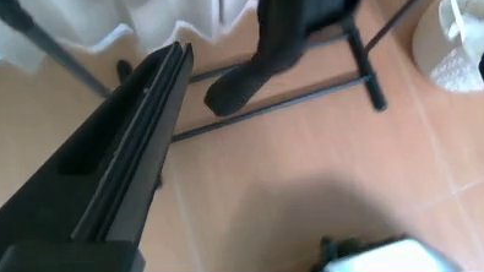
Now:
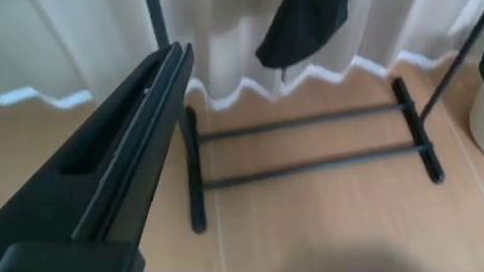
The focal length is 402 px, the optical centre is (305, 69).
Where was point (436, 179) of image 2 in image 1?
[379, 107]
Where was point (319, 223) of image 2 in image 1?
[270, 163]
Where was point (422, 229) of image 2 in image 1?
[365, 156]
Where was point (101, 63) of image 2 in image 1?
[5, 33]
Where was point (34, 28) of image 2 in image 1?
out of view
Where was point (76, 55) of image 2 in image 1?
out of view
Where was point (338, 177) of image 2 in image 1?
[286, 116]
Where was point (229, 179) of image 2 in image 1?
[178, 132]
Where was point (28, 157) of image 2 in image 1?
out of view
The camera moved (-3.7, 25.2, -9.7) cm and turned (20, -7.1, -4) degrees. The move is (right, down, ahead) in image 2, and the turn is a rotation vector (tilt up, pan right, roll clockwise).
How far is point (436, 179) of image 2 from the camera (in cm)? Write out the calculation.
In image 1: (379, 107)
Lens distortion: small
Corrected for the turn = (379, 107) rotated by (-20, 7.1, 4) degrees = (435, 272)
Parallax in y = 272 - 179 = 93 px
Pixels from centre = 272 - 69 = 203 px
Depth = (focal length · move down - pixels from centre · move ahead) / parallax = (402 · 25.2 - 203 · (-9.7)) / 93 = (10130.4 - (-1969.1)) / 93 = 12099.5 / 93 = 130.1 cm
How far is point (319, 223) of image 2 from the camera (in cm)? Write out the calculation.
In image 1: (270, 163)
Lens distortion: small
Corrected for the turn = (270, 163) rotated by (-20, 7.1, 4) degrees = (306, 329)
Parallax in y = 329 - 223 = 106 px
Pixels from centre = 329 - 69 = 260 px
Depth = (focal length · move down - pixels from centre · move ahead) / parallax = (402 · 25.2 - 260 · (-9.7)) / 106 = (10130.4 - (-2522)) / 106 = 12652.4 / 106 = 119.4 cm
